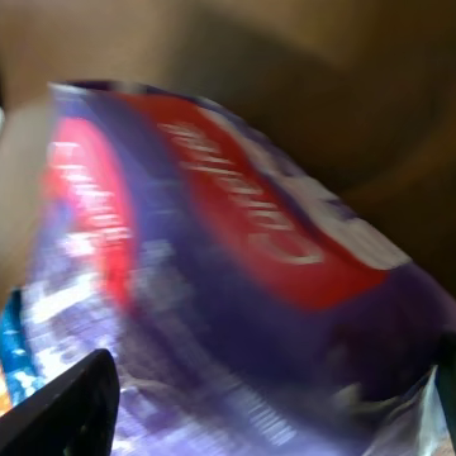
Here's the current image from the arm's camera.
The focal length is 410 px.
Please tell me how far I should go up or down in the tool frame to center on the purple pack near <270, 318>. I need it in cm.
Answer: Around 1.9 centimeters up, I think.
